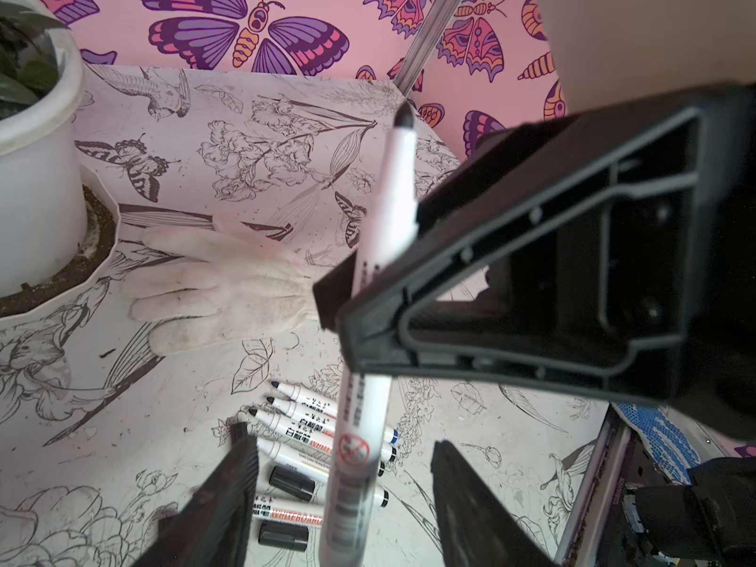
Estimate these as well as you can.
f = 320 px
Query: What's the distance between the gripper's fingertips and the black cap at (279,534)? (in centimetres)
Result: 18.6 centimetres
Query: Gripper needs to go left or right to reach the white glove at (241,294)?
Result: left
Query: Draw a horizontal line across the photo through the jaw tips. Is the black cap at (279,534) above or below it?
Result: below
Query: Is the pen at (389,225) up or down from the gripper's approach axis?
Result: up
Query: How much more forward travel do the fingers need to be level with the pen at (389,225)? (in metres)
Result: 0.009 metres
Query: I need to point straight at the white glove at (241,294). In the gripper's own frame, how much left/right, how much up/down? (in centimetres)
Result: left 10.3 centimetres, then down 6.4 centimetres
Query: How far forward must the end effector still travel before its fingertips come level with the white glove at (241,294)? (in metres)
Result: 0.206 metres
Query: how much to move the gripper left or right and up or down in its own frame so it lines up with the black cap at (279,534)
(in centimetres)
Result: left 4.9 centimetres, then down 16.8 centimetres
